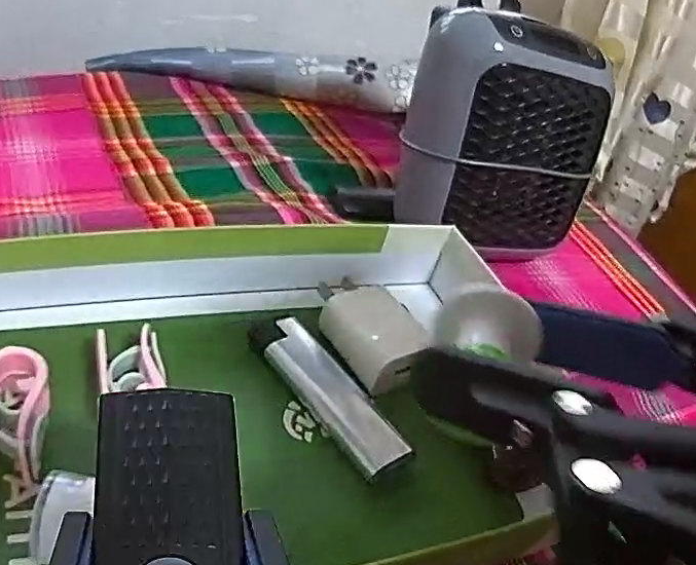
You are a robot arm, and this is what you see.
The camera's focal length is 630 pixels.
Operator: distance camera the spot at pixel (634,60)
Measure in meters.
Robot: Roughly 0.631m
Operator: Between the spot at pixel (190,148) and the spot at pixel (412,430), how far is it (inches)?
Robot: Roughly 8.8in
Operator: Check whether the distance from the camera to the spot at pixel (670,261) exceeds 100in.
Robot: No
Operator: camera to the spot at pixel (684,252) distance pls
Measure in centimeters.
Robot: Roughly 100.2cm
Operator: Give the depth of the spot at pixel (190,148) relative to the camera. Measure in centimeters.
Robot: Roughly 36.8cm
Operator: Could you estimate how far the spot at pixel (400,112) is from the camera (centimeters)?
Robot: Roughly 47.0cm
